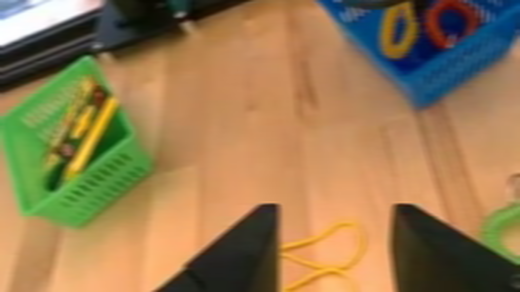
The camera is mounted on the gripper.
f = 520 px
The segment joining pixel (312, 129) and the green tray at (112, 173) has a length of 17.6 cm.
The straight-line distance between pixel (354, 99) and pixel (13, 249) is 34.3 cm.
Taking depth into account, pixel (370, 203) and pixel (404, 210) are 28.0 cm apart.
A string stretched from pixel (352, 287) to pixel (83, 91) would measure 31.8 cm.
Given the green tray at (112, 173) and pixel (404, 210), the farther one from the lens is the green tray at (112, 173).
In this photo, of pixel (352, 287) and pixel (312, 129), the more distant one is pixel (312, 129).
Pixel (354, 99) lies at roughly 44.2 cm from the camera.
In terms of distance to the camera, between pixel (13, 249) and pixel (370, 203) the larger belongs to pixel (13, 249).
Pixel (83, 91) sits 50.8 cm from the camera.
